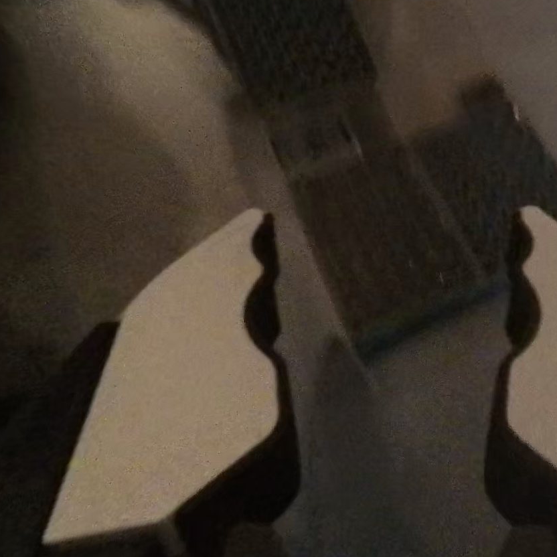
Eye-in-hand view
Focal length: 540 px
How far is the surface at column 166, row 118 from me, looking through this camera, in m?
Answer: 0.244
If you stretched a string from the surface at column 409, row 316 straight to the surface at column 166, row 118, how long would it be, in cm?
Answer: 14.0
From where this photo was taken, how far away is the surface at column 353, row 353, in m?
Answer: 0.188
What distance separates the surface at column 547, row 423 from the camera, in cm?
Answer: 6.8
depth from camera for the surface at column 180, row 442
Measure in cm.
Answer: 7.6
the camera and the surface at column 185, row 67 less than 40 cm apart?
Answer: Yes
